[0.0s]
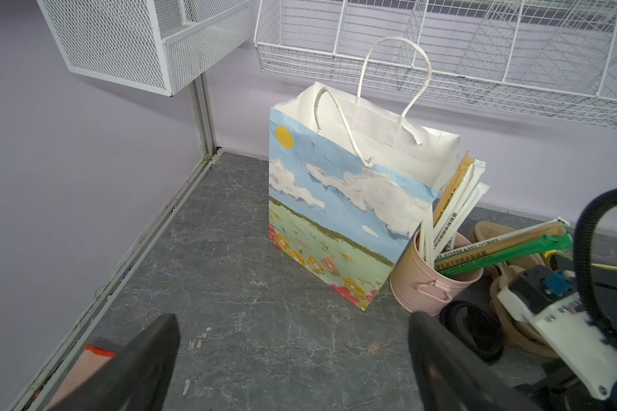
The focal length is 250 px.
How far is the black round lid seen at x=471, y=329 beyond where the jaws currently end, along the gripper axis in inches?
7.5 in.
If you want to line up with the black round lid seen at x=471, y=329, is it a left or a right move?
Right.
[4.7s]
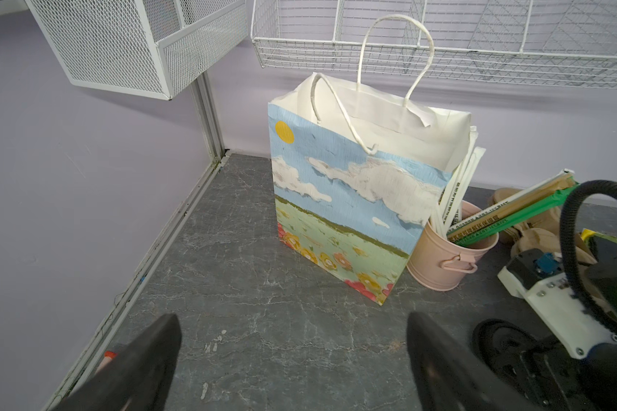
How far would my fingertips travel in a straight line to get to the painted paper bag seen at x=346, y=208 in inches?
9.1 in.
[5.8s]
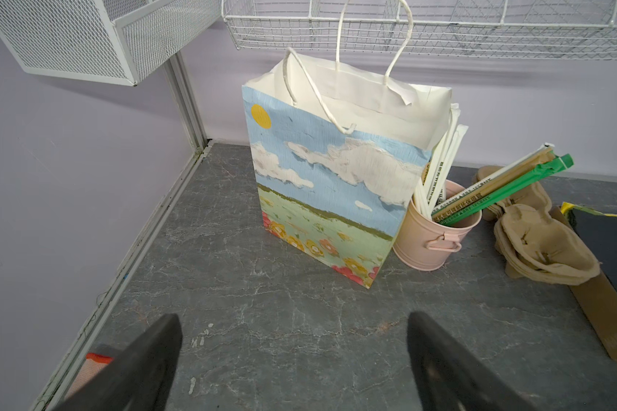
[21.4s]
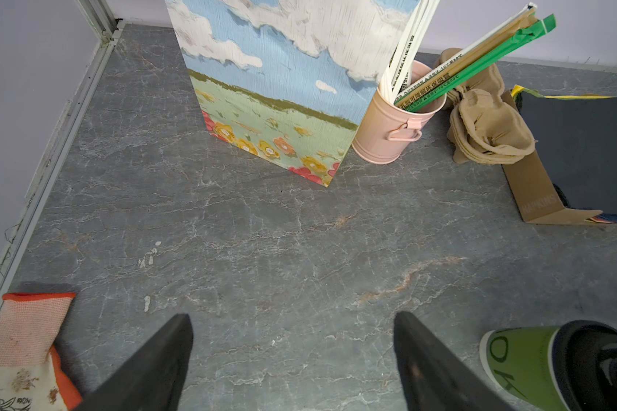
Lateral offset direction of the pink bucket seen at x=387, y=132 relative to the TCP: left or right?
Right.
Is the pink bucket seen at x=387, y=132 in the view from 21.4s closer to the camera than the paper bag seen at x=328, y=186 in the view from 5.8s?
No.
